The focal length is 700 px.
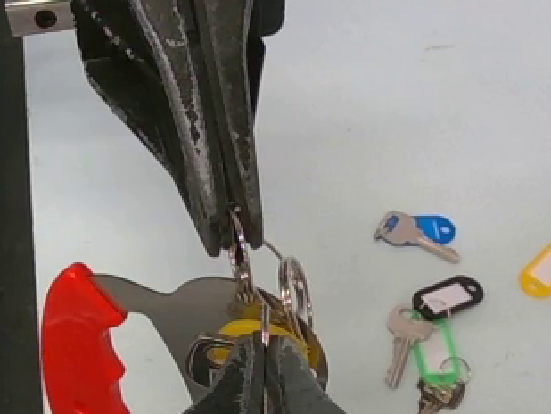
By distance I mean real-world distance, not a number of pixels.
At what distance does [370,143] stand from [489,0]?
0.20 m

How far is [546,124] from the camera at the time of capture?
50.2 centimetres

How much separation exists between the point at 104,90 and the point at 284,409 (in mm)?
114

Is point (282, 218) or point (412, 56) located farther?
point (412, 56)

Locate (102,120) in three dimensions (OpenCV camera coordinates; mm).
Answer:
(-117, -58, 477)

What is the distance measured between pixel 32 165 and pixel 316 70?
0.21 meters

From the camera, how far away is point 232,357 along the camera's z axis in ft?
0.41

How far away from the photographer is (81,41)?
0.625 feet

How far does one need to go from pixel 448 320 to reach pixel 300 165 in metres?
0.14

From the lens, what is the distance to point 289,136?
479 mm

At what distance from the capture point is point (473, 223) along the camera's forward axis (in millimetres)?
439

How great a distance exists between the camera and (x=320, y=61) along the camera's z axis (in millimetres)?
529

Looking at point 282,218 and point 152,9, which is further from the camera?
point 282,218

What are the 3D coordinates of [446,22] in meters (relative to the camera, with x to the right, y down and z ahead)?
(0.136, -0.145, 0.568)

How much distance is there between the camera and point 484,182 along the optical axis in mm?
462

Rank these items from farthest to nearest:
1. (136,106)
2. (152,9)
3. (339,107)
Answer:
(339,107)
(136,106)
(152,9)

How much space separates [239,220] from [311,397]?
0.06 metres

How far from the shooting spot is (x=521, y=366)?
1.236 ft

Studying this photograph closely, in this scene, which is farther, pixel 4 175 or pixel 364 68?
pixel 364 68

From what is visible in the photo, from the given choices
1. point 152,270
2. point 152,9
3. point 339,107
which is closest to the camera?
point 152,9

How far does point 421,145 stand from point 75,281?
0.34m

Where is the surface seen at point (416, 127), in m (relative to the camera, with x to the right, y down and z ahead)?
(0.098, -0.054, 0.492)

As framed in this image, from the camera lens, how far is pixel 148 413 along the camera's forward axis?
0.35 meters
